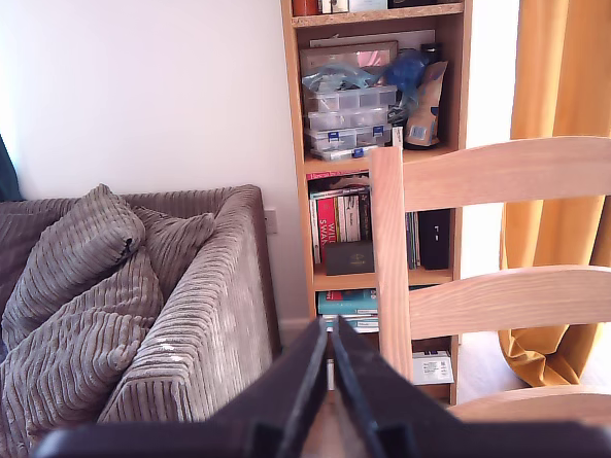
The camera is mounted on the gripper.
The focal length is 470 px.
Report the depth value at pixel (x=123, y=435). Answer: The depth is 5.7cm.
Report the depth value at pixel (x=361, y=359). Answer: The depth is 10.2cm.
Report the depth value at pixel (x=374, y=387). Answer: The depth is 9.0cm.
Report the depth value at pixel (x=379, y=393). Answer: The depth is 8.7cm.
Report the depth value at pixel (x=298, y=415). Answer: The depth is 8.6cm.
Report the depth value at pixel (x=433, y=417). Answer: The depth is 7.6cm.
